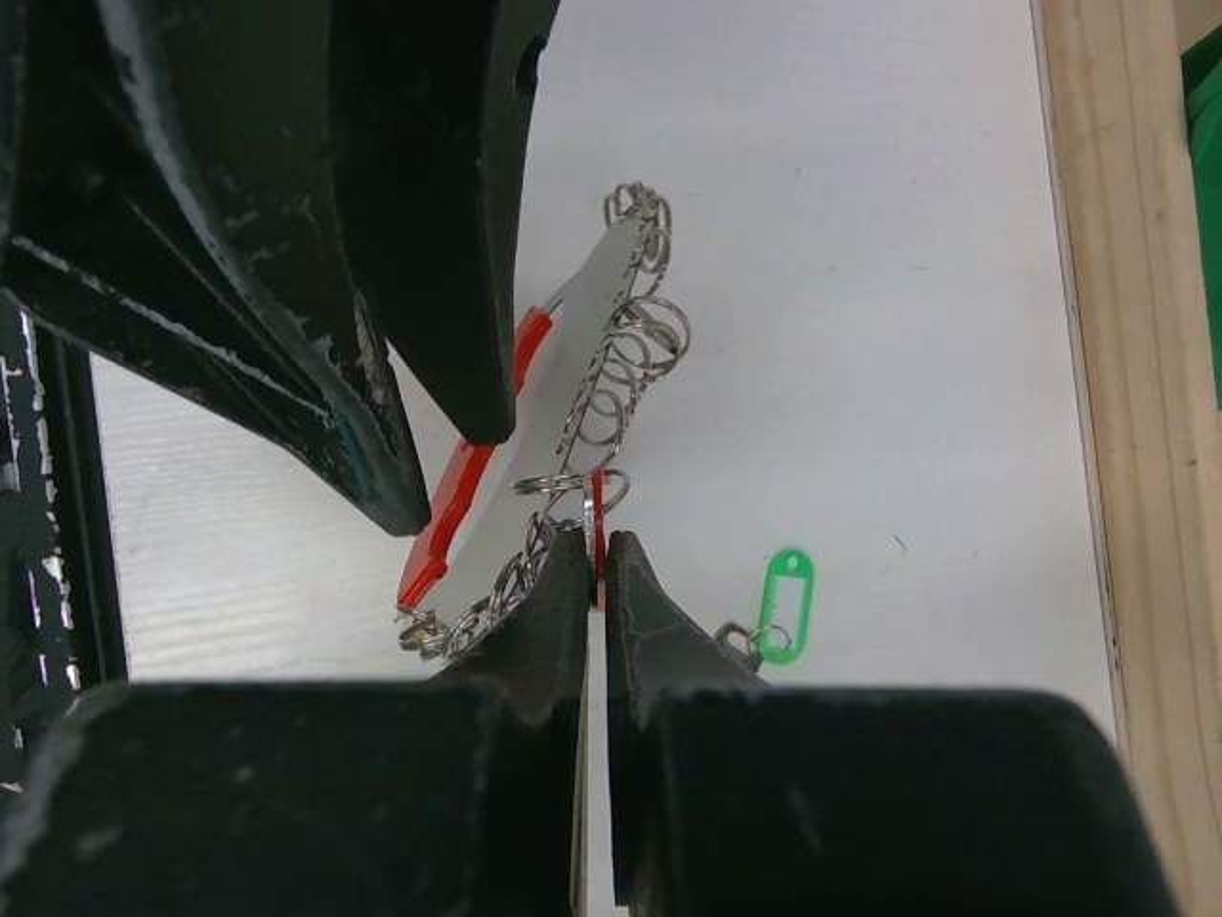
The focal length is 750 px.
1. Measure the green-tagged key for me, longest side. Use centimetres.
about 4.9 cm
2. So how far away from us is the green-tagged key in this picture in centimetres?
about 31.5 cm
